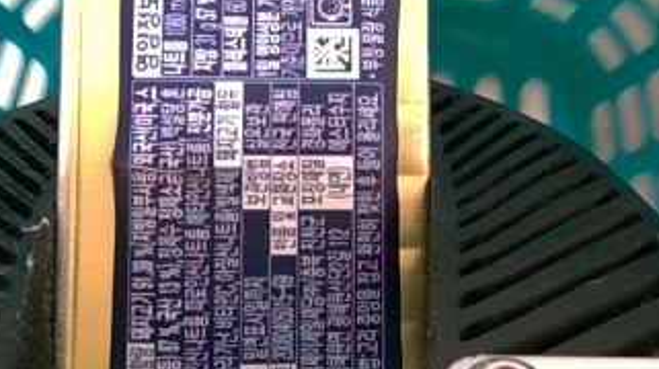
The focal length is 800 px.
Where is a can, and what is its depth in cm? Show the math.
Pixel: (245, 146)
Endpoints: (58, 153), (427, 158)
Apparent size = sqrt((427 - 58)**2 + (158 - 153)**2) = 369 px
Real size ~ 4.8 cm
Depth = focal length * real size / apparent size = 800 * 4.8 / 369 = 10.4 cm
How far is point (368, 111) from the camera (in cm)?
10.7
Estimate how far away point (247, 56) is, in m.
0.11
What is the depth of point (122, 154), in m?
0.10
